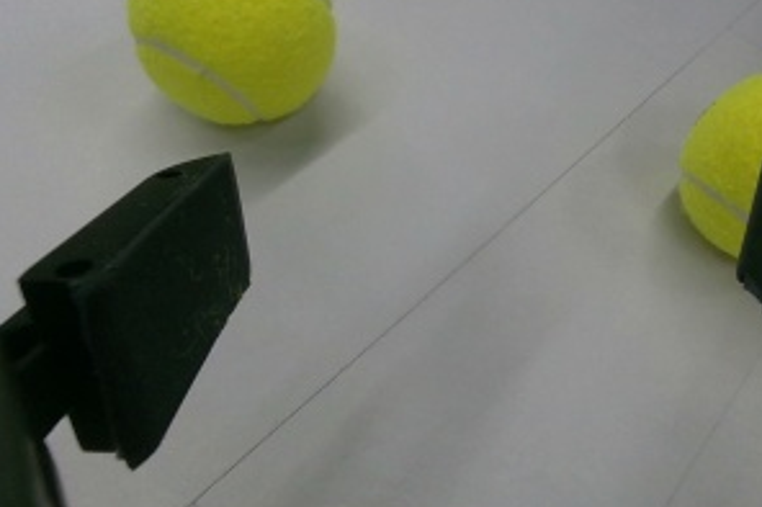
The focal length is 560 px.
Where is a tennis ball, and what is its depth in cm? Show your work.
Location: (232, 27)
Edges: (130, 21), (333, 21)
Size in pixels = 333 - 130 = 203 px
True size ≈ 6.1 cm
Distance = focal length * true size / size in pixels = 560 * 6.1 / 203 = 16.8 cm
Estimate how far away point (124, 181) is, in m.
0.190
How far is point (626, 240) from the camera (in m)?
0.204
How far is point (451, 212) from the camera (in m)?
0.201
